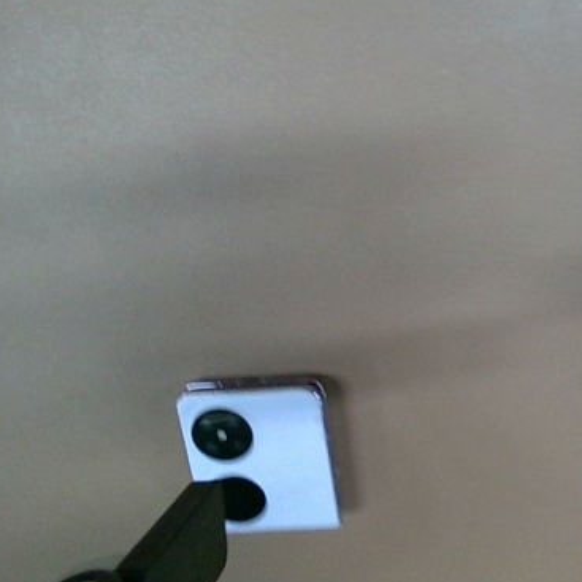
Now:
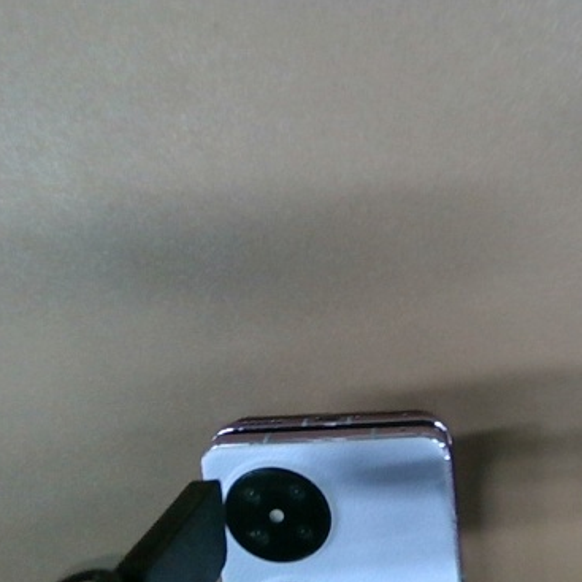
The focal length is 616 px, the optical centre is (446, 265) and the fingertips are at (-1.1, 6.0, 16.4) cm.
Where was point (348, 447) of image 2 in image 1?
[263, 398]
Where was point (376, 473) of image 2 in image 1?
[280, 413]
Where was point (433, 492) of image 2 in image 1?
[313, 424]
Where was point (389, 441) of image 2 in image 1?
[287, 394]
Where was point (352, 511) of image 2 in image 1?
[266, 433]
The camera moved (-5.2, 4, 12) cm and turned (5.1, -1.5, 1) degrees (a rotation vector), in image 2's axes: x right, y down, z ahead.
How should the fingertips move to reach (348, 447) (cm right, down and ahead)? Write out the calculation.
In image 1: (263, 398)
Lens distortion: small
Corrected for the turn = (263, 398) rotated by (-5.1, 1.5, -1) degrees = (279, 459)
Parallax in x = 279 - 348 = -69 px
Pixels from centre = 279 - 446 = -167 px
Depth = (focal length * move right - pixels from centre * move ahead) / parallax = (616 * (-5.2) - (-167) * 12) / (-69) = (-3203.2 - (-2004)) / (-69) = -1199.2 / (-69) = 17.4 cm
Right of the camera = (x - centre x) * depth / focal length = (348 - 446) * 17.4 / 616 = -2.8 cm
Down from the camera = (y - centre y) * depth / focal length = (447 - 265) * 17.4 / 616 = 5.1 cm
From the fingertips = (right, down, depth) - fingertips = (-2.8, 5.1, 17.4) - (-1.1, 6.0, 16.4) = (-1.7, -0.9, 1.0) cm
Between the fingers? maybe
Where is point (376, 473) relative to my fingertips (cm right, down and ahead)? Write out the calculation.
In image 1: (280, 413)
Lens distortion: small
Corrected for the turn = (280, 413) rotated by (-5.1, 1.5, -1) degrees = (296, 474)
Parallax in x = 296 - 376 = -80 px
Pixels from centre = 296 - 446 = -150 px
Depth = (focal length * move right - pixels from centre * move ahead) / parallax = (616 * (-5.2) - (-150) * 12) / (-80) = (-3203.2 - (-1800)) / (-80) = -1403.2 / (-80) = 17.5 cm
Right of the camera = (x - centre x) * depth / focal length = (376 - 446) * 17.5 / 616 = -2.0 cm
Down from the camera = (y - centre y) * depth / focal length = (473 - 265) * 17.5 / 616 = 5.9 cm
From the fingertips = (right, down, depth) - fingertips = (-2.0, 5.9, 17.5) - (-1.1, 6.0, 16.4) = (-0.9, -0.1, 1.1) cm
Between the fingers? maybe
